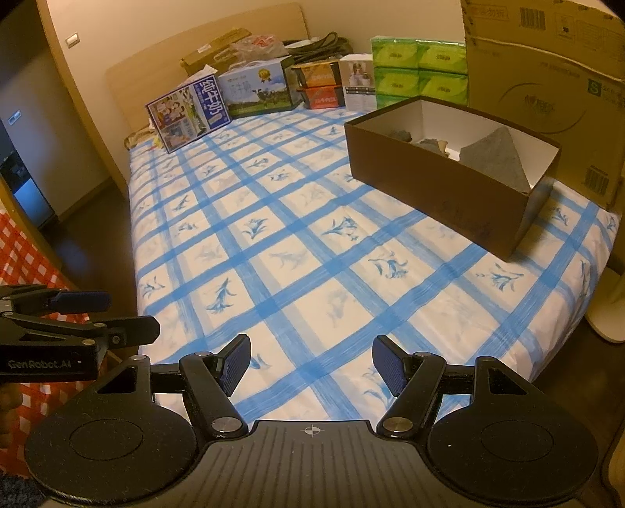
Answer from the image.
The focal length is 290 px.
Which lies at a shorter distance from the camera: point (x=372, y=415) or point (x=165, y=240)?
Point (x=372, y=415)
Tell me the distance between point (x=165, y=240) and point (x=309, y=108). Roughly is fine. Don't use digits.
Seventy centimetres
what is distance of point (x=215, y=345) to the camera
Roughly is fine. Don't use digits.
Thirty-seven centimetres
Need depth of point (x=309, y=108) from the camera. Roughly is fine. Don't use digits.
Ninety-three centimetres
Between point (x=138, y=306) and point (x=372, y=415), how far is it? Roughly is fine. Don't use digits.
Forty-three centimetres
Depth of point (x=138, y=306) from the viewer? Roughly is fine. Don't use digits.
Forty-six centimetres
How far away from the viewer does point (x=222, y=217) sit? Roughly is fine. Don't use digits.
Fifty-seven centimetres
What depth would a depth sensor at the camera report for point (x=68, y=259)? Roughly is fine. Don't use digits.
One hundred eighty-two centimetres
